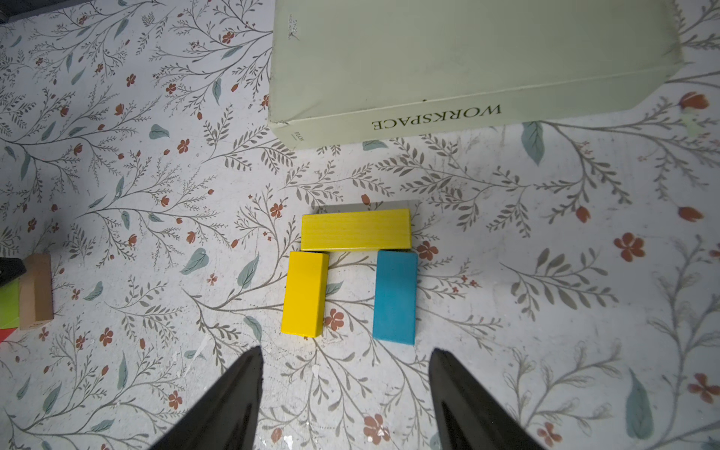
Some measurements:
How far ahead of your fingertips is the teal block at [396, 278], counting only the way the gripper faces, in centimetres? Just the number. -> 8.7
Is my end effector aligned on the teal block at [396, 278] inside 3 centimetres? Return a boolean. -> False
Determine the axial distance between the fingertips and the yellow block at [371, 230]. Answer in centimetres. Just the number. -> 11.2
Relative to the TCP, is the yellow block at [371, 230] off to the right? Return a boolean. -> True
